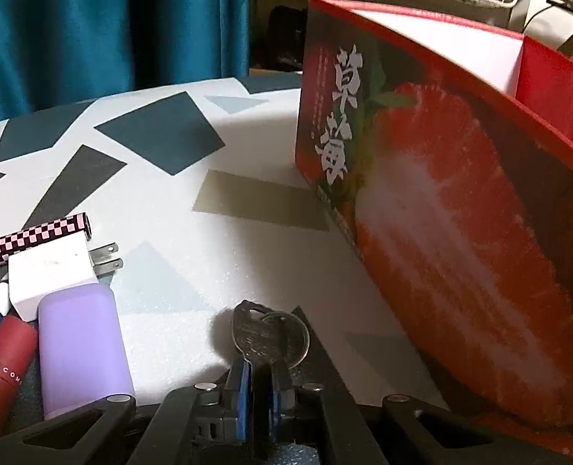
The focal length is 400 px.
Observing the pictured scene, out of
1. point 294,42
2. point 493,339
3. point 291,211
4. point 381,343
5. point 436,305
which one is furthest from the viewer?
point 294,42

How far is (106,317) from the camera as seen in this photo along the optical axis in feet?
0.538

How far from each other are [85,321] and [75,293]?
0.065 ft

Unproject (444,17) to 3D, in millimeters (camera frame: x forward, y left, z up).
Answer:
(255, -122, 168)

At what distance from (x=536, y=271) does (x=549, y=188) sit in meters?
0.027

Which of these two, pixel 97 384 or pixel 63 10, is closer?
pixel 97 384

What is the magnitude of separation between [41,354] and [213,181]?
0.172 metres

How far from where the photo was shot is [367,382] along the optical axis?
175 mm

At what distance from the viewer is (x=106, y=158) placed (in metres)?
0.298

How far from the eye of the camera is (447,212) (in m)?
0.150

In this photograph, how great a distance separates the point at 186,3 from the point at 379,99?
1.165 ft

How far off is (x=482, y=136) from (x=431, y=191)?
0.039 meters

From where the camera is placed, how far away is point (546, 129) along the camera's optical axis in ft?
0.316

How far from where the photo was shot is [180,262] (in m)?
0.220

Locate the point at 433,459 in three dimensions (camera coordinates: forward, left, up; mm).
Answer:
(61, -28, -41)

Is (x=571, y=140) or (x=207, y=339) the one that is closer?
(x=207, y=339)

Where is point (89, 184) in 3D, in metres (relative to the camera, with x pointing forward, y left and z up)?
(0.268, 0.146, 0.039)

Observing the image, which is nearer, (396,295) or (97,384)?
(97,384)

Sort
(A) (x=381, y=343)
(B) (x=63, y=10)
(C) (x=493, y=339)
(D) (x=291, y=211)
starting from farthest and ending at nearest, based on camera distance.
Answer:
(B) (x=63, y=10)
(D) (x=291, y=211)
(A) (x=381, y=343)
(C) (x=493, y=339)

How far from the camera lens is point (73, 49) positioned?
360mm

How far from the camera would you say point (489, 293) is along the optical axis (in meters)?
0.133

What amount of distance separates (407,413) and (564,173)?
0.265 ft

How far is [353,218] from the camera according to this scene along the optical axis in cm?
23.1
